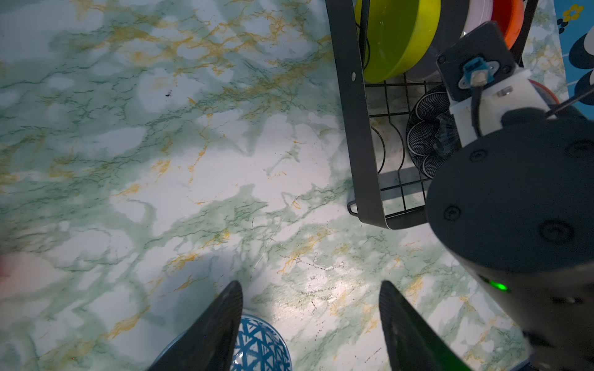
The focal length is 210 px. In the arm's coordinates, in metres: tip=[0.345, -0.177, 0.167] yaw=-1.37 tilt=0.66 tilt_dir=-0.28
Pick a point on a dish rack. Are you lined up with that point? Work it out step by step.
Dish rack: at (397, 196)
Spot straight below the gripper: (261, 236)
Offset right in the picture ≈ 0.193 m
Offset up in the picture ≈ 0.042 m
Picture right, in the arm's axes = (cos(yaw), sin(yaw)) = (cos(-1.37), sin(-1.37)) = (0.199, -0.980)
Picture up, in the arm's axes = (-sin(yaw), cos(yaw)) = (0.980, 0.199)
Move = offset right × picture right + offset up × picture up = 0.193 × (0.199, -0.980) + 0.042 × (0.980, 0.199) = (0.080, -0.181) m
Goal = tip + move = (0.345, -0.177) + (0.080, -0.181) = (0.425, -0.358) m
Distance to move = √(0.080² + (-0.181)²) = 0.198 m
Lined up (within 0.02 m)? 0.198 ≥ 0.02, so no
